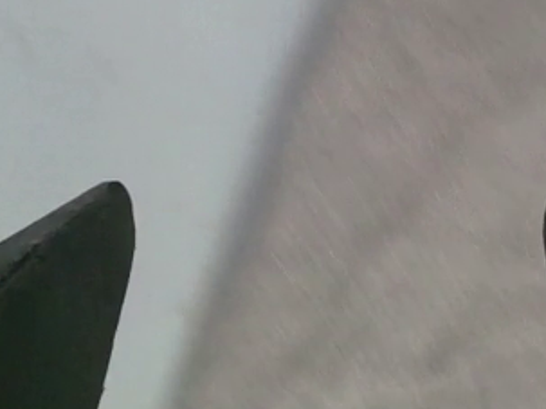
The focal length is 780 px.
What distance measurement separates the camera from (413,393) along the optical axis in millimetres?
307

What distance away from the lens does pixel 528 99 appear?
24.6 centimetres

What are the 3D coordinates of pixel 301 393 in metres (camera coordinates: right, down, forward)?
(0.012, 0.075, 0.320)

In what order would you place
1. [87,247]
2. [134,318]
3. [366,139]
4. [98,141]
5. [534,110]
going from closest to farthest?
[87,247] < [534,110] < [366,139] < [98,141] < [134,318]

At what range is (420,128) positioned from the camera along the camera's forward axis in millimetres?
260

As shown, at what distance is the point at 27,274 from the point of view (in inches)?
4.23

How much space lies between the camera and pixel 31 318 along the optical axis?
109 millimetres

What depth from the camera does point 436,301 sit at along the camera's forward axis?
28.7cm

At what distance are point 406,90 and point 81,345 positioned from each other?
15.8cm

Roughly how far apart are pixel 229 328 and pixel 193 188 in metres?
0.061

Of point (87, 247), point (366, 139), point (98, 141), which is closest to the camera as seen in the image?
point (87, 247)

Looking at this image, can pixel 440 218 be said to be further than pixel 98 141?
No

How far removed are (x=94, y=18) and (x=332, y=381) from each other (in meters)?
0.165

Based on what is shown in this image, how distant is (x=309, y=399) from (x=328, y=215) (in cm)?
8.3

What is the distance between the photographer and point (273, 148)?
0.912 feet

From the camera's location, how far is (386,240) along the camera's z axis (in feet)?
0.924

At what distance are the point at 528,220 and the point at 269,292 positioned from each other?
4.01 inches

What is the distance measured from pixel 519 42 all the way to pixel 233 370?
0.174 metres

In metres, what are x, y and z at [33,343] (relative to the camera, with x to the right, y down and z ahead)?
(-0.032, 0.018, 0.110)

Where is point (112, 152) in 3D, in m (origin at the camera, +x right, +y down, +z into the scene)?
(-0.059, -0.020, 0.296)

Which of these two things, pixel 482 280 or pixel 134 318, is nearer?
pixel 482 280

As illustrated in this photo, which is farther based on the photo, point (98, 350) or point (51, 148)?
point (51, 148)

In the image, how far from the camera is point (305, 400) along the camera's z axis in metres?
0.322
